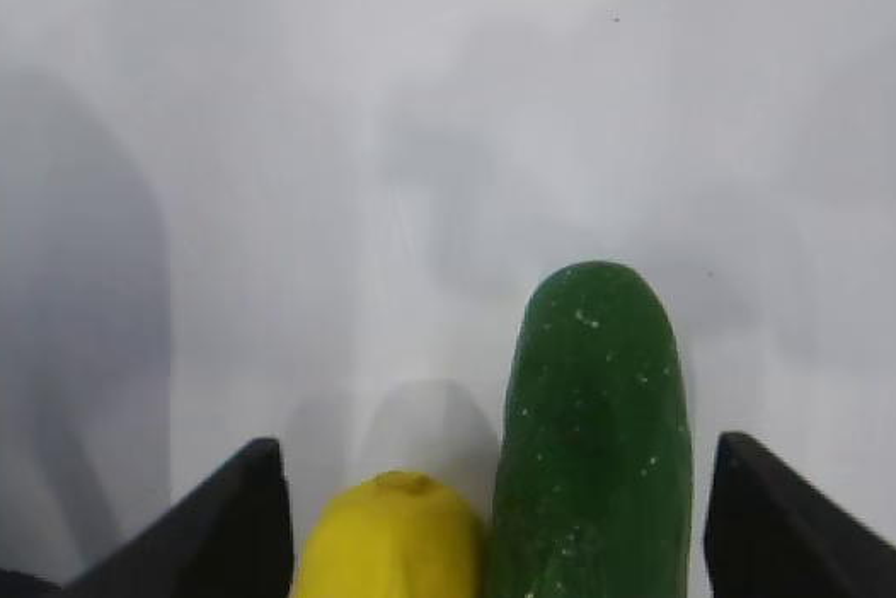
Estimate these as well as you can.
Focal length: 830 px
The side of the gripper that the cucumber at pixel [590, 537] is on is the right.
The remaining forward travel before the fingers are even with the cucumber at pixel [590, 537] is 0.028 metres.
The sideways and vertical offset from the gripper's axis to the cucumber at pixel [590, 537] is 0.019 metres to the right and 0.031 metres down.
